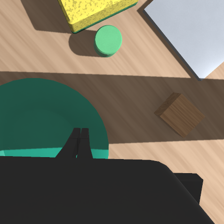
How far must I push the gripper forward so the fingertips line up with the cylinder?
0.9 cm
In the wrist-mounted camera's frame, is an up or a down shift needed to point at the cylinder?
up
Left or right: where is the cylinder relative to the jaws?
right
